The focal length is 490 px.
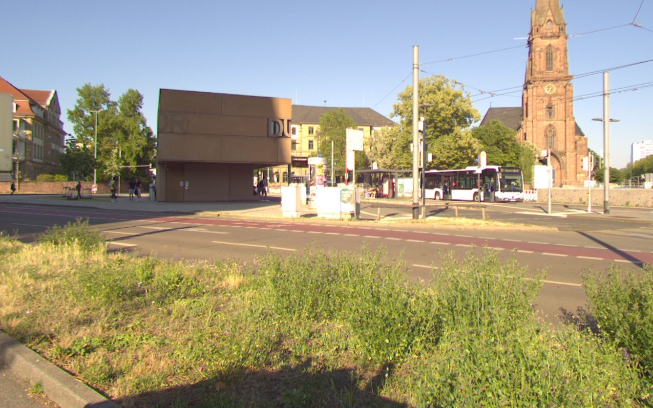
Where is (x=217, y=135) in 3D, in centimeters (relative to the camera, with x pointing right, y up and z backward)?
(-760, 464, -3409)

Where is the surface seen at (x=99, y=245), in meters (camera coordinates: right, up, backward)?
(-4.28, -0.75, -9.54)

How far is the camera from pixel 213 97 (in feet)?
111

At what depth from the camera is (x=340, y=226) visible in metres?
17.0

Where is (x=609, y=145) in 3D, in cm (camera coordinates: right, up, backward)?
(1454, 291, -2414)

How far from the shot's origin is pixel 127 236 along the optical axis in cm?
1504

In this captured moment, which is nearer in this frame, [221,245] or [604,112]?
[221,245]

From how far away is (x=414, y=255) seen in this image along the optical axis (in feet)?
34.5

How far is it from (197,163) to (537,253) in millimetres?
26981

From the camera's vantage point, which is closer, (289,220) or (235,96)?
(289,220)

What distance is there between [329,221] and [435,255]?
791cm

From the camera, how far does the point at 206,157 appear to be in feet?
111

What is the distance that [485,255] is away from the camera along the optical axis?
10.4 m

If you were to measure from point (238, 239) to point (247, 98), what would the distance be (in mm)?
22836

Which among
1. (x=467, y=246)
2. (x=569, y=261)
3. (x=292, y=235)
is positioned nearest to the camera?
(x=569, y=261)

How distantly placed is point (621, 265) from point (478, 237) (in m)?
4.79

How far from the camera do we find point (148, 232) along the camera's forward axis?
626 inches

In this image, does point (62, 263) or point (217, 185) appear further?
point (217, 185)

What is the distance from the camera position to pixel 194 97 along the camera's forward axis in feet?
110

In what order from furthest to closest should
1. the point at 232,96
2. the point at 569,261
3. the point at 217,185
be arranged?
the point at 217,185 → the point at 232,96 → the point at 569,261

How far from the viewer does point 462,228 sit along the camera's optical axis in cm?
1591

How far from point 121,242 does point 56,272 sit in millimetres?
5590

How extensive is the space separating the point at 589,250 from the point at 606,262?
1597mm
